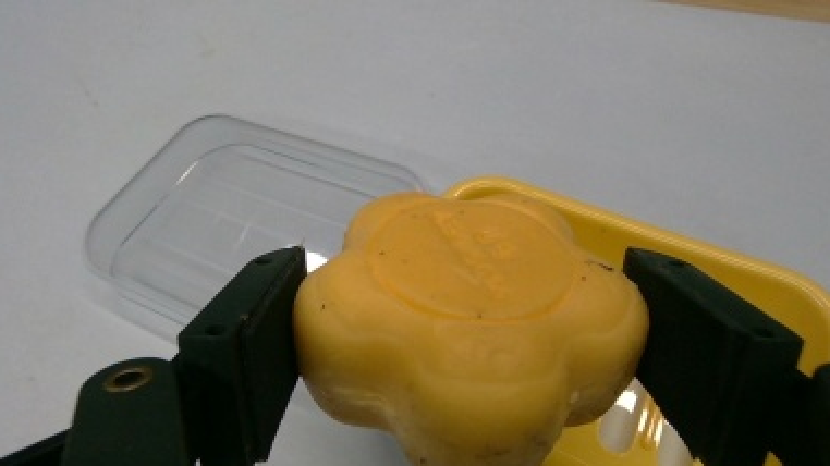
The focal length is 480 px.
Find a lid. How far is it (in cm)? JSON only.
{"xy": [245, 190], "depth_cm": 22.5}
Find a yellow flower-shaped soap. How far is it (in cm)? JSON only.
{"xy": [471, 327], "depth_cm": 6.9}
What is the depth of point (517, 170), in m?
0.218
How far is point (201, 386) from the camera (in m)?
0.066
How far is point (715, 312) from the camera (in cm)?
7.2
